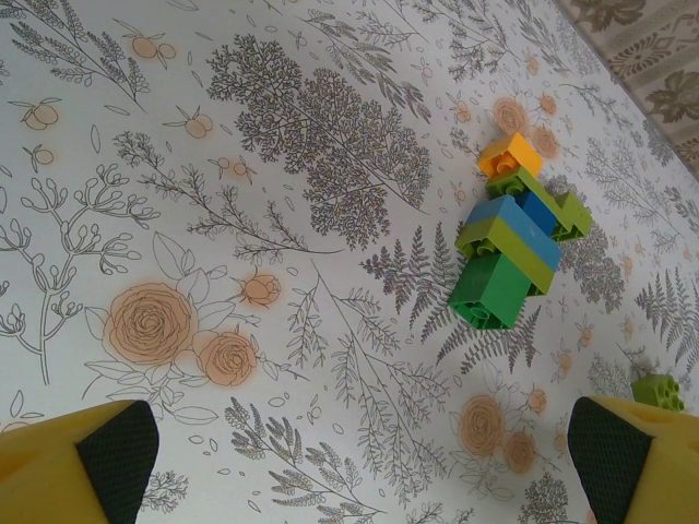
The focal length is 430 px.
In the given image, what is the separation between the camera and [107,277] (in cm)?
19.6

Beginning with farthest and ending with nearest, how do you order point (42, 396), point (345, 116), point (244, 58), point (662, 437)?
1. point (345, 116)
2. point (244, 58)
3. point (42, 396)
4. point (662, 437)

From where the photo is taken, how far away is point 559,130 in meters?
0.376

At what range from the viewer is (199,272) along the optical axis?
216 mm

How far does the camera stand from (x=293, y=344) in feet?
0.765

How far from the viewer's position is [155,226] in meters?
0.210

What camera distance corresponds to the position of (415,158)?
29.3 centimetres

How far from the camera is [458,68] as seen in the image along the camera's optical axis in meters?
0.327

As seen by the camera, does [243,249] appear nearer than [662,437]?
No

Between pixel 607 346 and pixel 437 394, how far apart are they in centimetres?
18.7

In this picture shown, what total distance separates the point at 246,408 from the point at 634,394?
0.338 metres

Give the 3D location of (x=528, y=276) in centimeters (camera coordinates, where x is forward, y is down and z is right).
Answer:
(28.1, 0.9, 11.6)

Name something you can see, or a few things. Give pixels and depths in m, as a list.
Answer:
- yellow-green-blue build [513,246]: 0.280 m

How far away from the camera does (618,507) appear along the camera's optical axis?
7.8 centimetres

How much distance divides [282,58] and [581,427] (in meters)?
0.249

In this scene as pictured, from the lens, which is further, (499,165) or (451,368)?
(499,165)

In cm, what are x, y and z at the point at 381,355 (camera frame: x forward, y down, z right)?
(25.8, 5.6, 1.7)

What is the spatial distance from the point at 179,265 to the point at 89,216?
0.150ft
